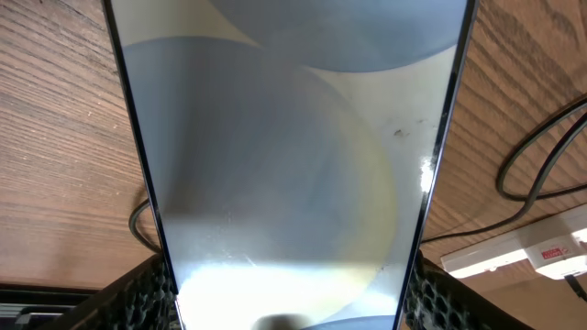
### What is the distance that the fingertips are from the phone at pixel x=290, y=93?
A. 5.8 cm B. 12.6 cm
A

